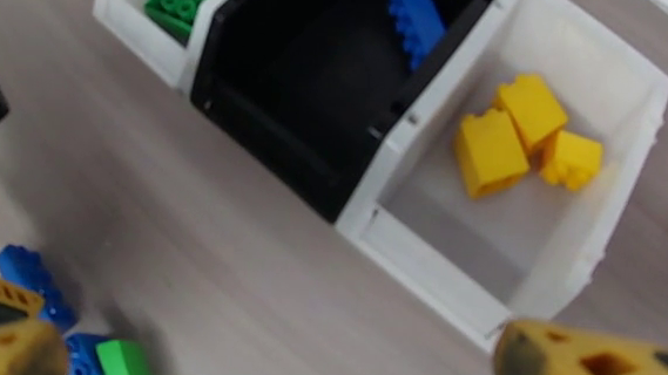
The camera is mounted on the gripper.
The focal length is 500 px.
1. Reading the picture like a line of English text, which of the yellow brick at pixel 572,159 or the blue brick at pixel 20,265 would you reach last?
the yellow brick
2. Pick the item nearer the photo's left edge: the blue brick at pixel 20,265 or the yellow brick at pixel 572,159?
the blue brick
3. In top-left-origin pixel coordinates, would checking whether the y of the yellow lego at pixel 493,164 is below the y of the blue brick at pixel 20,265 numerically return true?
yes
